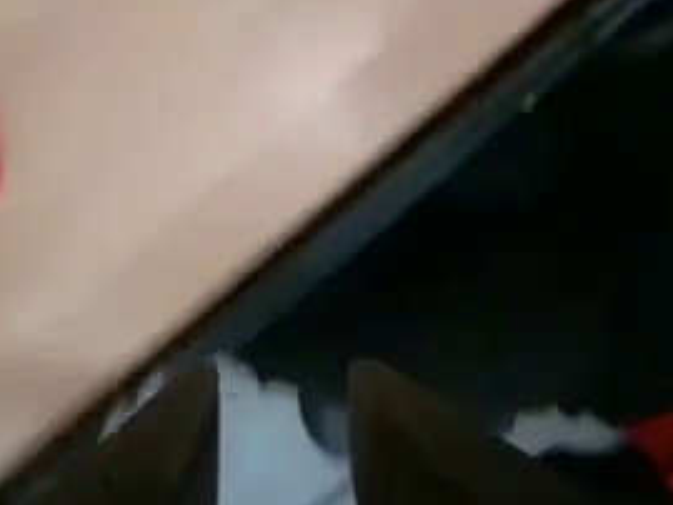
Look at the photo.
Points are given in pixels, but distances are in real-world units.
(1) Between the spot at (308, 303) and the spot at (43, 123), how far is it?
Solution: 16.2 cm
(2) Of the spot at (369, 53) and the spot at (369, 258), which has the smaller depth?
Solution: the spot at (369, 53)
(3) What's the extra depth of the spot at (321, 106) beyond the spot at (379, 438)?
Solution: 22.5 cm
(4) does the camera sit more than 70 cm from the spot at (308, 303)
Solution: no
